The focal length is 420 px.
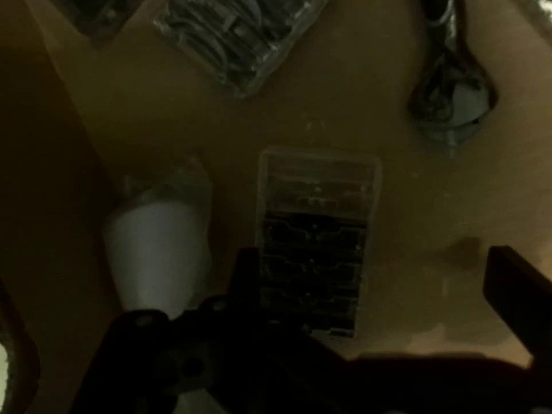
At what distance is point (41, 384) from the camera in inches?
4.73

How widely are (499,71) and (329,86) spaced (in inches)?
2.35

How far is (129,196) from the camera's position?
178mm

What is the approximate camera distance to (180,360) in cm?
11.3

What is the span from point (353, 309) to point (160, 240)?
8.2cm

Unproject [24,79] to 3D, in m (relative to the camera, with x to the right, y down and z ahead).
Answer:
(-0.088, -0.045, 0.153)

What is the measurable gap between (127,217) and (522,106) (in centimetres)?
14.5

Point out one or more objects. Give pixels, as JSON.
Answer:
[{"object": "transparent packet", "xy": [242, 34]}]

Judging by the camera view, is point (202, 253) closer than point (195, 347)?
No

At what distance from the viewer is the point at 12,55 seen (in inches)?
5.91

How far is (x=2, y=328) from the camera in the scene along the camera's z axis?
115mm

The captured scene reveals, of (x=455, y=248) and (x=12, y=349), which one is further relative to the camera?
(x=455, y=248)

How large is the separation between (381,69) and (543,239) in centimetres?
9.0

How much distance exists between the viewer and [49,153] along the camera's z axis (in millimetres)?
153

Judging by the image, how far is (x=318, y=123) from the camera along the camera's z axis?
6.28 inches

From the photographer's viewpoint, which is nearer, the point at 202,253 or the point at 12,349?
the point at 12,349

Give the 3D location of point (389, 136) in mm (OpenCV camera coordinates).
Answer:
(43, -26, 156)

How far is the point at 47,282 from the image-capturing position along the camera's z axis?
0.134 metres
